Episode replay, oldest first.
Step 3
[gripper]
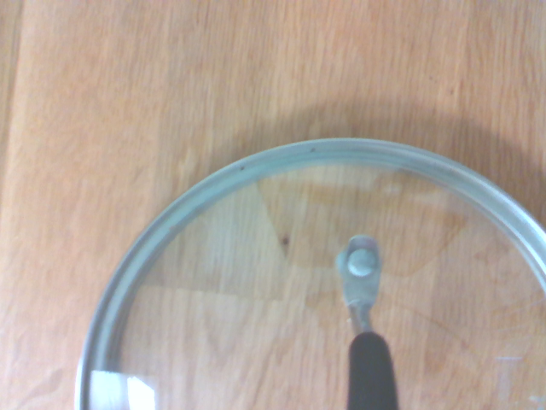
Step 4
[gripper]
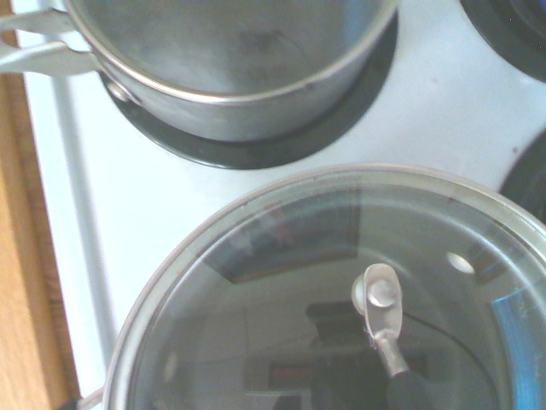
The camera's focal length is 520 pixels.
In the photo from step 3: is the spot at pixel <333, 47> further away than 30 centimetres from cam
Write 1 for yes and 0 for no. 0
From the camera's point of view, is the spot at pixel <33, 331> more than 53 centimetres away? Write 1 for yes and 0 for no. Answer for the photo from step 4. 0
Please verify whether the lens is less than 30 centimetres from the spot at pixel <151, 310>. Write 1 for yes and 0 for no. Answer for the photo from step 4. 1
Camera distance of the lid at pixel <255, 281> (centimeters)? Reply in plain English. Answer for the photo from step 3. About 18.6 centimetres.
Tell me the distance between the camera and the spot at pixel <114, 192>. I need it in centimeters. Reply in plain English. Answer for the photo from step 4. 32.2 centimetres or so.
